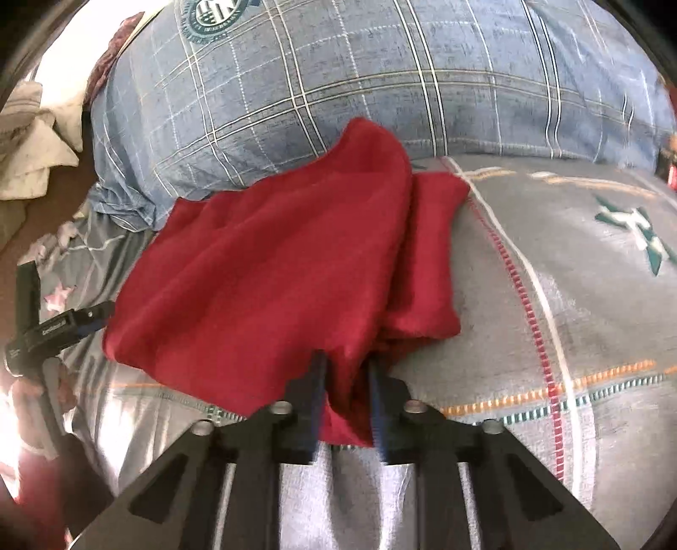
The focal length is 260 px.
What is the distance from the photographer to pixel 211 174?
0.351 meters

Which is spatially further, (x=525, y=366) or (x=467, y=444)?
(x=525, y=366)

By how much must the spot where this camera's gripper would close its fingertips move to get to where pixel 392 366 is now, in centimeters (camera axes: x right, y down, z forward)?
(2.4, 0.4, 0.2)

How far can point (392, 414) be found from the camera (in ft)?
0.241

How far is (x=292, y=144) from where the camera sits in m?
0.306

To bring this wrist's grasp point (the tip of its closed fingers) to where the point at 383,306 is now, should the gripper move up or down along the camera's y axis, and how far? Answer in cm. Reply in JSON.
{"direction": "up", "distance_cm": 2.8}

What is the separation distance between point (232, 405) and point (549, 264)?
0.692ft

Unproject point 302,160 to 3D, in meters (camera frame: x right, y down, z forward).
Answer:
(-0.058, -0.177, 0.326)

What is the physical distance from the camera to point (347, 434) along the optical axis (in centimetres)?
10.4

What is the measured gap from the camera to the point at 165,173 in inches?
13.78

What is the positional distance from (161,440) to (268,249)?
0.178m

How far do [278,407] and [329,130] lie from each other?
0.312m

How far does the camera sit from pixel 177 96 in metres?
0.269

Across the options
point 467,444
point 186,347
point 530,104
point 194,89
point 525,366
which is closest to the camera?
point 467,444

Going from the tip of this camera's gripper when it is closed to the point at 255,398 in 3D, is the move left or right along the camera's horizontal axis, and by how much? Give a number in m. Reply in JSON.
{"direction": "left", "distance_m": 0.048}

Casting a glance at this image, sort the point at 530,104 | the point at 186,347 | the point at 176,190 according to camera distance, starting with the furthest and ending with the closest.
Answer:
1. the point at 176,190
2. the point at 530,104
3. the point at 186,347

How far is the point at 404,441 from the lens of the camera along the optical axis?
2.54 inches

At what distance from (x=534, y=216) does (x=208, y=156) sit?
42.4 centimetres

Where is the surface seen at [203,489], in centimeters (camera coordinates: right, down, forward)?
(-3.5, 5.0, 4.3)

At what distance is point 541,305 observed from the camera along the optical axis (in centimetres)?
11.6

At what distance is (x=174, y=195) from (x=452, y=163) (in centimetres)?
46.0

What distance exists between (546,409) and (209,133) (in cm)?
47.2

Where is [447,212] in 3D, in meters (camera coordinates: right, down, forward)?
(0.068, -0.050, 0.157)

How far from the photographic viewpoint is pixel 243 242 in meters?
0.175

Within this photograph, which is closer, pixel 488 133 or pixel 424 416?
pixel 424 416

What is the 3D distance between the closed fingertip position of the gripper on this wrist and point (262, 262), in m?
0.090

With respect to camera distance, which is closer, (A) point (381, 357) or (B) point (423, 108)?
(A) point (381, 357)
